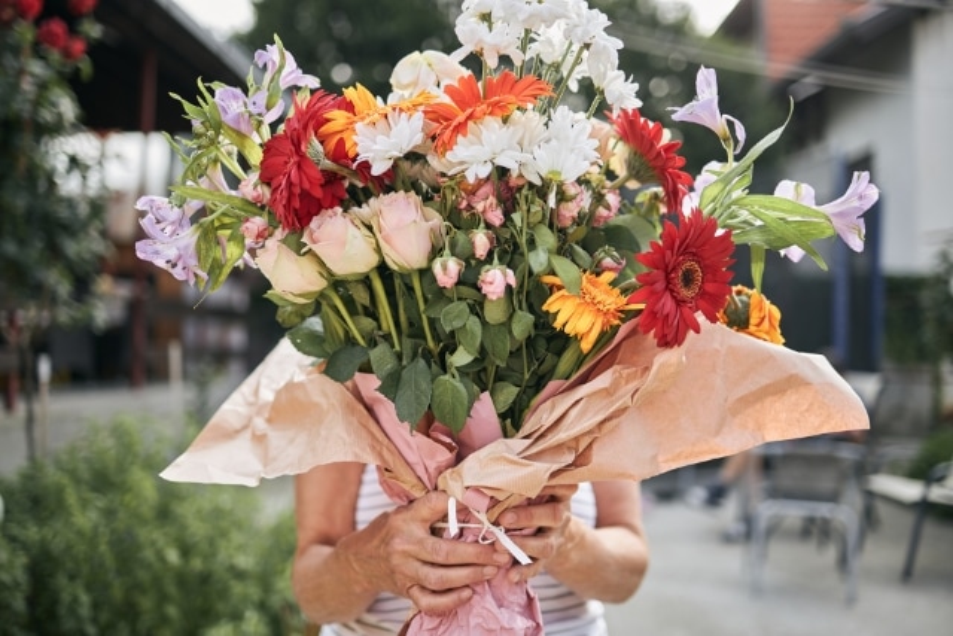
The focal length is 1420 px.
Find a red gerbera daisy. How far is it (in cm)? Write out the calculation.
Position in the image: (301, 166)
Edges: (294, 230), (316, 91)
Apparent size = √((316 - 294)² + (230 - 91)²) = 141 px
Physical size ≈ 10.1 cm
Distance = focal length · physical size / apparent size = 1420 · 10.1 / 141 = 101.7 cm
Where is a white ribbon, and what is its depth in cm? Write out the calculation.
Position in the image: (486, 526)
Edges: (447, 511), (532, 560)
Apparent size = √((532 - 447)² + (560 - 511)²) = 98 px
Physical size ≈ 7.6 cm
Distance = focal length · physical size / apparent size = 1420 · 7.6 / 98 = 110.1 cm
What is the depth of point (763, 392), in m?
1.091
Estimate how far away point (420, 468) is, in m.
1.123
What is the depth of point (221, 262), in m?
1.086
